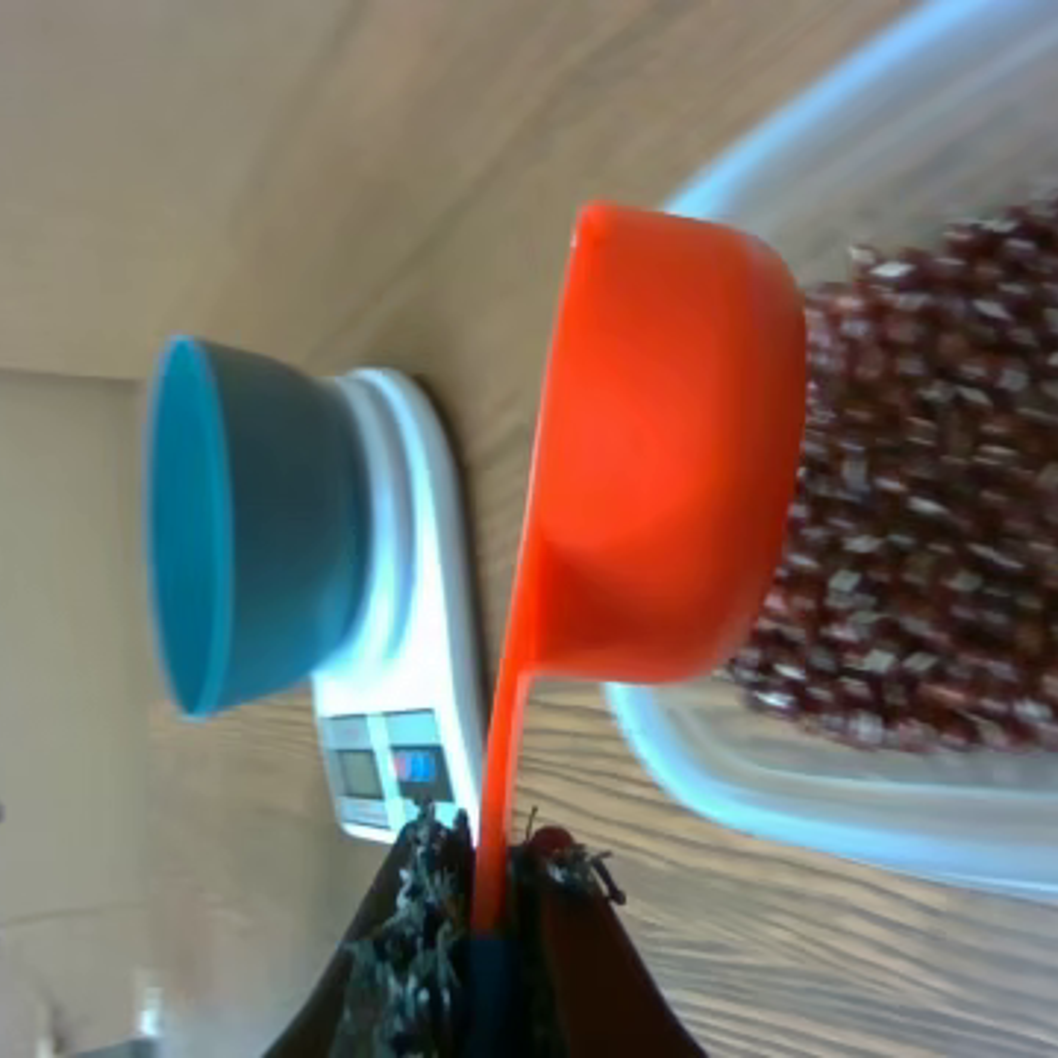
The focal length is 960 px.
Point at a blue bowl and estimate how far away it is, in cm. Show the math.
Position in the image: (251, 451)
Opposite edges: (257, 357), (257, 695)
Apparent size = 695 - 357 = 338 px
Real size ≈ 13.6 cm
Distance from the camera = focal length * real size / apparent size = 960 * 13.6 / 338 = 38.6 cm
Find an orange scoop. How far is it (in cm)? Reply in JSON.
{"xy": [662, 471], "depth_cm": 10.1}
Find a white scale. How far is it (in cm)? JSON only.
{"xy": [395, 686], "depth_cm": 41.7}
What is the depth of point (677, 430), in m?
0.101
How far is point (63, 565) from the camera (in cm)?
107.1
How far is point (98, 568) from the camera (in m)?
1.097
